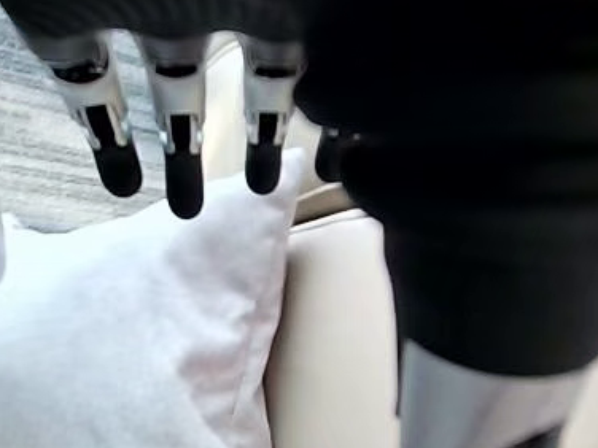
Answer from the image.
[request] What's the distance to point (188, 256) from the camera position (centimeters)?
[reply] 29.6 centimeters
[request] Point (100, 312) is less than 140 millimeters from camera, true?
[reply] no
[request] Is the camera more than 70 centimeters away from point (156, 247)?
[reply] no
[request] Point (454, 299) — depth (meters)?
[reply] 0.065 meters
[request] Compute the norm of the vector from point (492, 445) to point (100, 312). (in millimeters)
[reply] 283 millimeters
